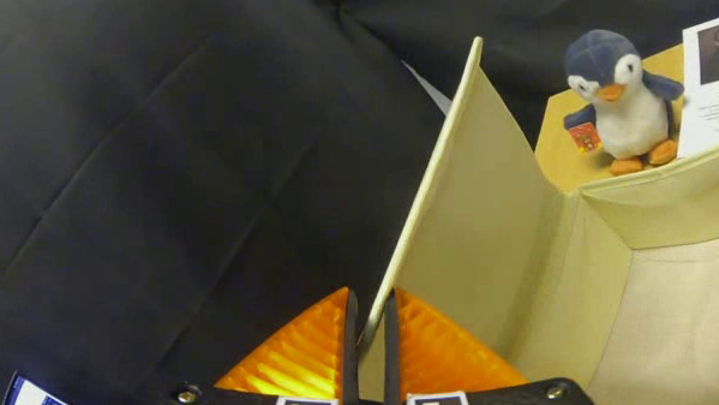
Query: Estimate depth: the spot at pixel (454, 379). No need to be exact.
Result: I'd say 4 in.
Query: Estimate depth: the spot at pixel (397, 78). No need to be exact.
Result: I'd say 38 in.
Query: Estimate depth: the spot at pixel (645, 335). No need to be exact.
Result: I'd say 12 in.
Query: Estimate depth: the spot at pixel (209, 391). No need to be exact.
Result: I'd say 3 in.
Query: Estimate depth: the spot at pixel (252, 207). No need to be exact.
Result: I'd say 30 in.
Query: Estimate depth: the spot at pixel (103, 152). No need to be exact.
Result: I'd say 25 in.
